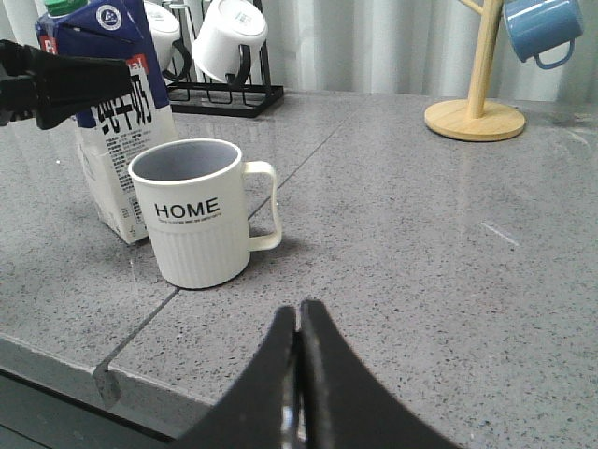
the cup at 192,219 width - 10.3 centimetres
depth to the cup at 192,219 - 32.8 centimetres
